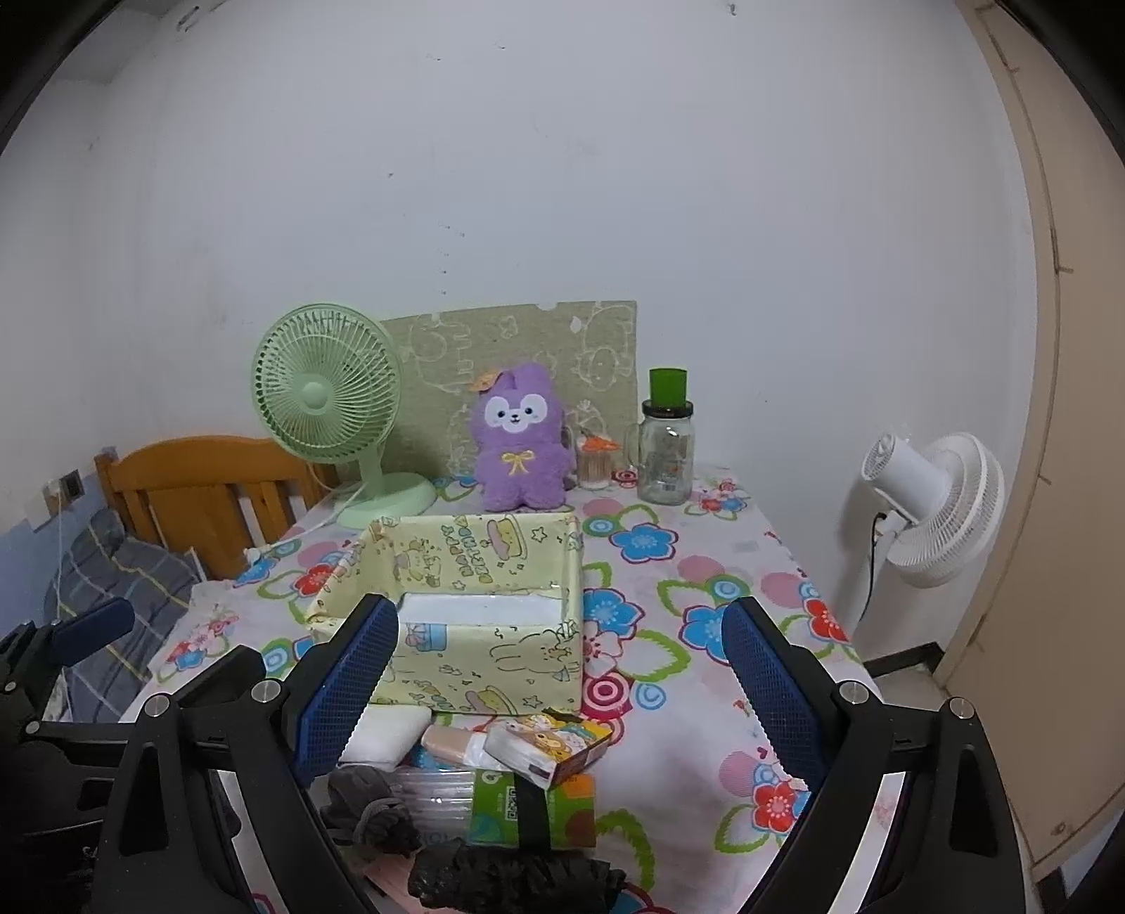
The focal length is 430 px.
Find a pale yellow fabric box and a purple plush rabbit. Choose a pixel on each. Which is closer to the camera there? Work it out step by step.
Pale yellow fabric box: pixel (443, 668), depth ≈ 26.8 cm
Purple plush rabbit: pixel (525, 461), depth ≈ 60.1 cm
Comparison: 26.8 < 60.1
Closer to the camera: pale yellow fabric box
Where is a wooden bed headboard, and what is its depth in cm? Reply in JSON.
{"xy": [193, 493], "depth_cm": 75.6}
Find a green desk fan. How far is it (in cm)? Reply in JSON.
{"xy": [325, 369], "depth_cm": 46.4}
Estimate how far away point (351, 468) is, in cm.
76.0
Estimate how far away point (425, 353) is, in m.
0.676
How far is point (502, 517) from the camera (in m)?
0.394
